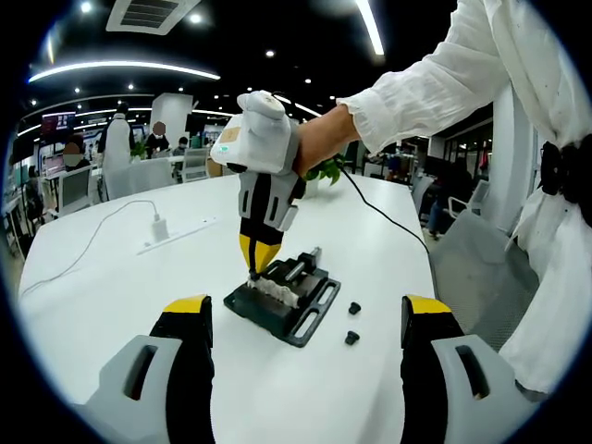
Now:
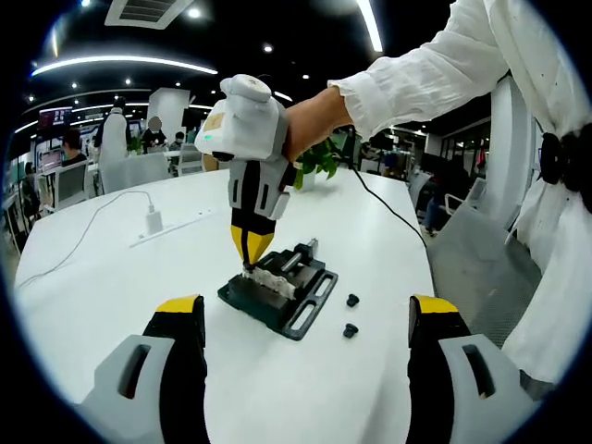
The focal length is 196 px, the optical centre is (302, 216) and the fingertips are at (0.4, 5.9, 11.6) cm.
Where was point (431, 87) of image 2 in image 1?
[433, 101]
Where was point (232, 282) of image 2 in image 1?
[238, 291]
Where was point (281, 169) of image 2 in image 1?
[291, 183]
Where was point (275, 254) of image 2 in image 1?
[279, 263]
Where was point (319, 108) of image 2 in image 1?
[329, 126]
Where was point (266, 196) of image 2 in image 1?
[276, 208]
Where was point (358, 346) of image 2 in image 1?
[359, 352]
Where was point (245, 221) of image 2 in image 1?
[254, 231]
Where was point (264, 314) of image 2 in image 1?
[268, 322]
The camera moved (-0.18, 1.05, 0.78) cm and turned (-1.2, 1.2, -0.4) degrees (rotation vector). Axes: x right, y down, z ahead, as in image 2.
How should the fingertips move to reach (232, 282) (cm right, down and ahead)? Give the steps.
In image 1: (238, 291)
Lens distortion: small
Corrected for the turn = (238, 291) rotated by (1.2, -1.2, 0.4) degrees = (233, 286)
Disparity in y = 286 - 282 = 4 px, too small to triangulate
Depth by eye ≈ 23.1 cm
Right of the camera ≈ -9.0 cm
Down from the camera ≈ 8.5 cm
From the fingertips = (right, down, depth) - fingertips = (-9.0, 8.5, 23.1) - (0.4, 5.9, 11.6) = (-9.4, 2.6, 11.5) cm
Between the fingers? no
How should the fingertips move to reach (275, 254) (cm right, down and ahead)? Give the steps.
In image 1: (279, 263)
Lens distortion: small
Corrected for the turn = (279, 263) rotated by (1.2, -1.2, 0.4) degrees = (275, 259)
Disparity in y = 259 - 254 = 5 px, too small to triangulate
Depth by eye ≈ 36.5 cm
Right of the camera ≈ -5.2 cm
Down from the camera ≈ 7.2 cm
From the fingertips = (right, down, depth) - fingertips = (-5.2, 7.2, 36.5) - (0.4, 5.9, 11.6) = (-5.6, 1.3, 24.9) cm
Between the fingers? no
